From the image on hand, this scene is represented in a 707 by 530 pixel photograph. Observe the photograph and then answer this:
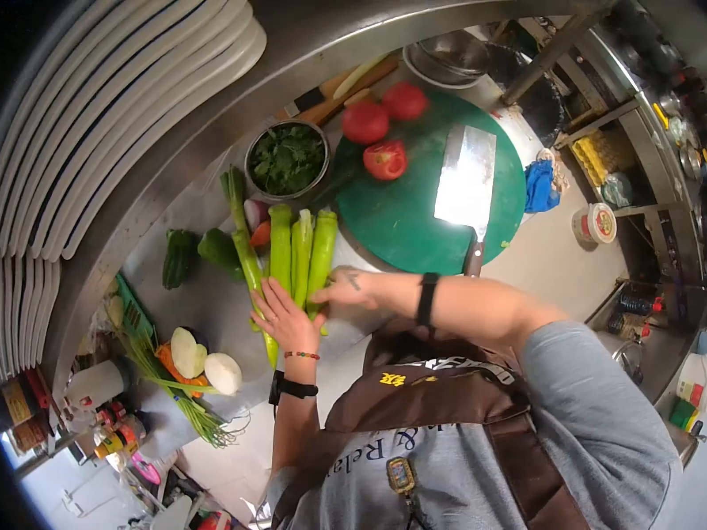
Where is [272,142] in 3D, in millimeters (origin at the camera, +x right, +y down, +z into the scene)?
(-173, -254, 508)

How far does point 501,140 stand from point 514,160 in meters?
0.06

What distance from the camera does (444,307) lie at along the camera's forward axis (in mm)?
312

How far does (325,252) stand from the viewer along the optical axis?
20.15 inches

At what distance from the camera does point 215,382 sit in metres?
0.54

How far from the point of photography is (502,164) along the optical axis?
1.615 feet

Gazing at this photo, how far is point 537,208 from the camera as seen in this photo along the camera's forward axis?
0.53 meters

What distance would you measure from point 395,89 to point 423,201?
0.829 ft

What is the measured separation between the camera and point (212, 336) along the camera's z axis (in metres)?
0.60

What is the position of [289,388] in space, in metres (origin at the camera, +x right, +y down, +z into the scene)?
(-0.113, 0.210, 0.425)

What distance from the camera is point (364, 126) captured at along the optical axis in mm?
480

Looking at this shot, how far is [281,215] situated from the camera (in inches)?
18.68

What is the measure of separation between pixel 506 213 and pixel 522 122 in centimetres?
30.2

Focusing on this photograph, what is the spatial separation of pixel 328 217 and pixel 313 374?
29.8 centimetres

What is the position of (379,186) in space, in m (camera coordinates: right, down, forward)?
(0.049, -0.155, 0.519)

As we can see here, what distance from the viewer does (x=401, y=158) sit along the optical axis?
48.0 cm
